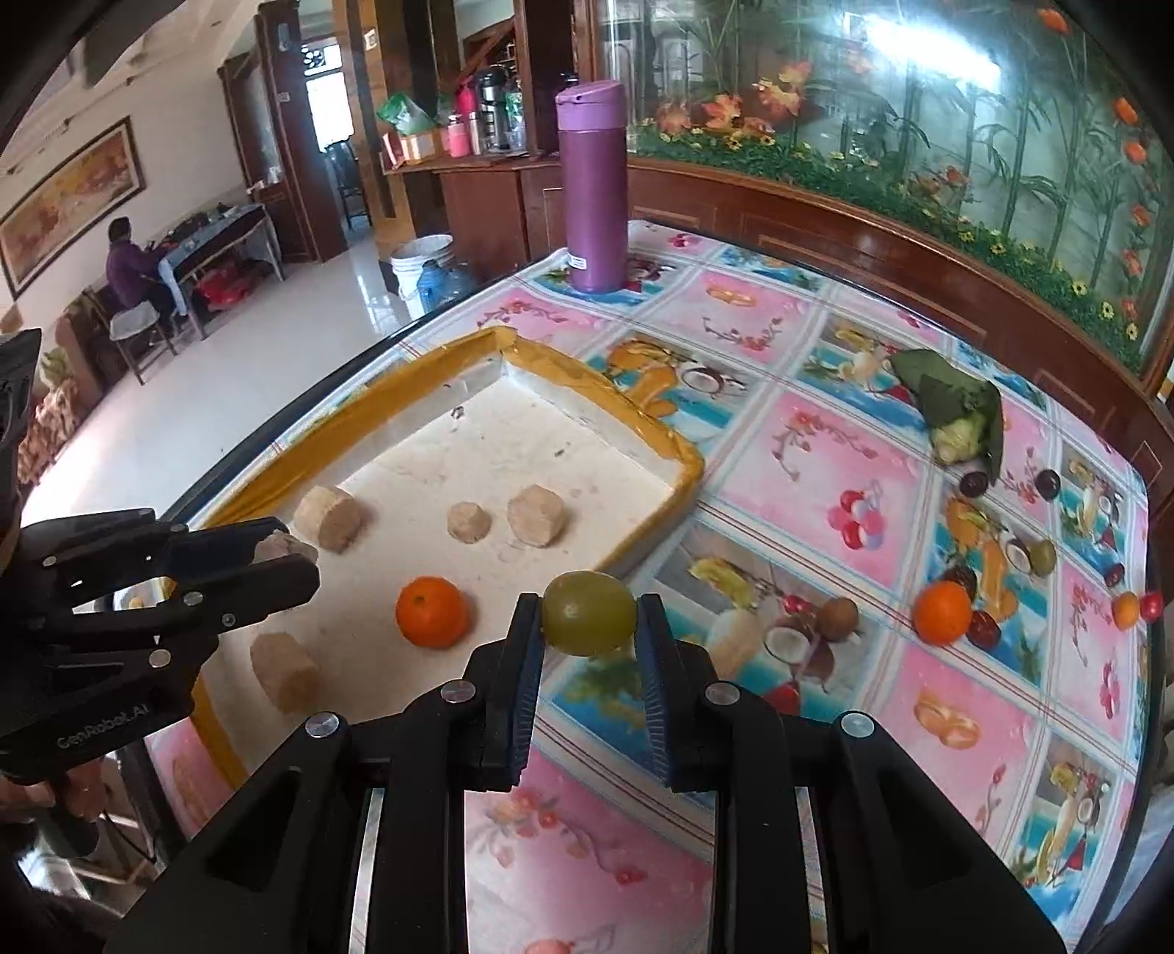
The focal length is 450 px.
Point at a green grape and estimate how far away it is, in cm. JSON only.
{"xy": [589, 613], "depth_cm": 10.9}
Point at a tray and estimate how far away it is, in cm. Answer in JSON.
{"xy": [683, 470], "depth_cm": 24.2}
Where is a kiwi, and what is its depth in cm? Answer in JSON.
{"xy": [839, 618], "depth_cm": 18.6}
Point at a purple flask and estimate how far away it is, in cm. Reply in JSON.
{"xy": [593, 191], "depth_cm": 35.6}
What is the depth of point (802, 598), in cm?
21.4
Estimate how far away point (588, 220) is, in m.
0.380
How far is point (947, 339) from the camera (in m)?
0.336
